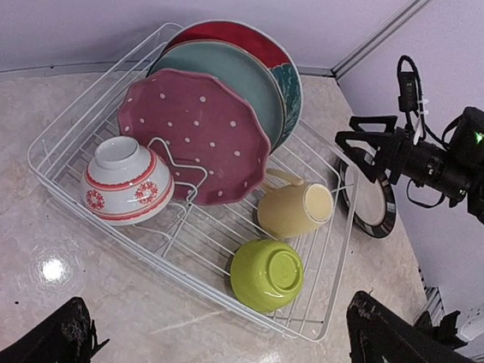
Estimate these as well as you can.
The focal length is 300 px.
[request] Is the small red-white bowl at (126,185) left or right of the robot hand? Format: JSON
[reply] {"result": "left"}
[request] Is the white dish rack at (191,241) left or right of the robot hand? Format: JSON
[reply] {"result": "left"}
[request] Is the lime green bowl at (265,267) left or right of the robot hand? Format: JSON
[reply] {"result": "right"}
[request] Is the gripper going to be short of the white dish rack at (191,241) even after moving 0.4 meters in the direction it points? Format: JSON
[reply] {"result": false}
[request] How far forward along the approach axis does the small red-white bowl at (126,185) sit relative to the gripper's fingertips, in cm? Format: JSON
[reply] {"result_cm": 19.4}
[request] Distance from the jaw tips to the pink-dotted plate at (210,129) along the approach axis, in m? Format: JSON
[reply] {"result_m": 0.270}
